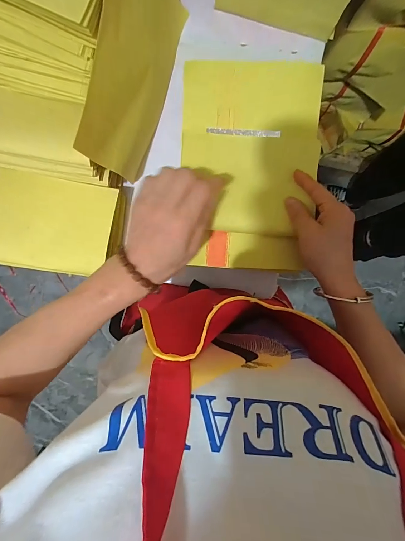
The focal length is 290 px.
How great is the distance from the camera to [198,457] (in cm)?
15.4

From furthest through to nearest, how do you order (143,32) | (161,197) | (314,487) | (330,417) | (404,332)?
(404,332), (143,32), (161,197), (330,417), (314,487)

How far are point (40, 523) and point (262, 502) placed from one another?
10.9cm

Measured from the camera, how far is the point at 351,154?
45.51 inches

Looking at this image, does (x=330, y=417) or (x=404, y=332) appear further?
(x=404, y=332)

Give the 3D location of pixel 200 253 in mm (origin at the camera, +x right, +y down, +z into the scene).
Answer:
(-2, -21, 353)

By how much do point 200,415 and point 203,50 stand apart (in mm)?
436

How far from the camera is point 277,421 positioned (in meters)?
0.17

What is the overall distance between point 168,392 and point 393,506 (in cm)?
13.0

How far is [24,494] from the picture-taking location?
15.7 centimetres

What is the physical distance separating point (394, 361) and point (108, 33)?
42.0 cm

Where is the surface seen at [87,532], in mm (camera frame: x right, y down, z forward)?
(-54, 122, 133)

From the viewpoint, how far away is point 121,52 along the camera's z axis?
26.8 centimetres

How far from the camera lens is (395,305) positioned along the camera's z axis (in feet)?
4.65

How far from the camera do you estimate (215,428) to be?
163 millimetres

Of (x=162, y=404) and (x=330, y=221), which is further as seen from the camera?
(x=330, y=221)

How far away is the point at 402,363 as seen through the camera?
0.30 meters

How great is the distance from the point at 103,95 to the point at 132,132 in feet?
0.23

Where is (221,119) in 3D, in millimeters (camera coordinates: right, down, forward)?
(23, -180, 341)

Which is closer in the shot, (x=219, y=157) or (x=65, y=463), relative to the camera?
(x=65, y=463)

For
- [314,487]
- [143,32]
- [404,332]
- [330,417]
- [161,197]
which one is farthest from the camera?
[404,332]

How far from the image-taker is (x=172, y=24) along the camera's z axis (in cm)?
35.1

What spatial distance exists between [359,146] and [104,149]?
1156 millimetres
